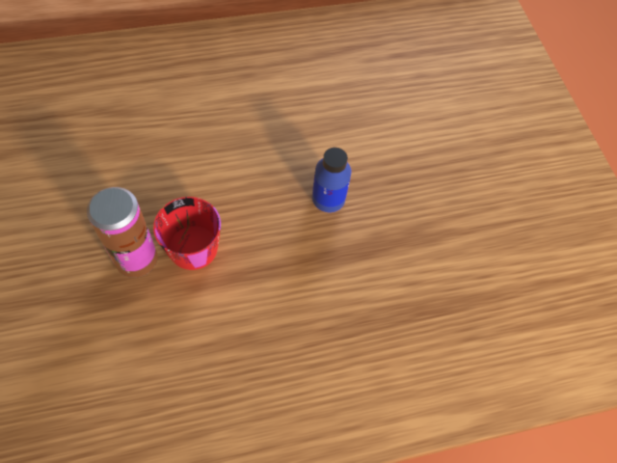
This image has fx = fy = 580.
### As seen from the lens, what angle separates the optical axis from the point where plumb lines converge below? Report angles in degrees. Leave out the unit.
28

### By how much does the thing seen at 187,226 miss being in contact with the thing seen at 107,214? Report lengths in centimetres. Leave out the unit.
0.5

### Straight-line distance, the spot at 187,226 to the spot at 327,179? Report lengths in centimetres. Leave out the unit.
19.3

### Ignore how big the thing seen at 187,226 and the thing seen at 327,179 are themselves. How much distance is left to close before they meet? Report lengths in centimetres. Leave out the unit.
13.1

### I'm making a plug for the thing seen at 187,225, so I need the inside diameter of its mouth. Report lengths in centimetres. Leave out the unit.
7.6

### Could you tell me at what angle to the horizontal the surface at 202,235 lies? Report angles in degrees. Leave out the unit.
0

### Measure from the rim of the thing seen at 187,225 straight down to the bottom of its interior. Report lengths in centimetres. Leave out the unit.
5.8

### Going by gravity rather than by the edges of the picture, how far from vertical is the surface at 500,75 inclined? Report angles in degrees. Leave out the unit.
90

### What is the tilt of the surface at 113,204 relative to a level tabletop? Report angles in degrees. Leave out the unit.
0

